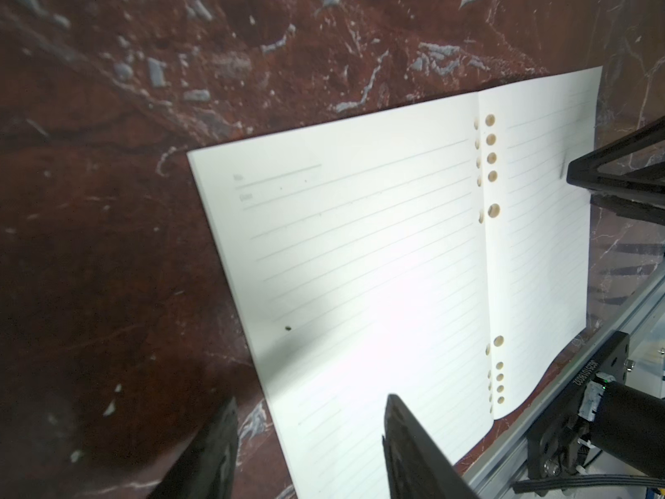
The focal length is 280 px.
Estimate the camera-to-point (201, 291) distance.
About 9.4 centimeters.
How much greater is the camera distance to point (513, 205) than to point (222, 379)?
About 9.2 centimeters.
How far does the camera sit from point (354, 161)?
About 12.1 centimeters.
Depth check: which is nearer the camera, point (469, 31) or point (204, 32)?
Point (204, 32).
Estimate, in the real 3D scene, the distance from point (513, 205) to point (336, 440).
About 17.3 centimeters.
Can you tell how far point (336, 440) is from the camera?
About 13.7 centimeters.
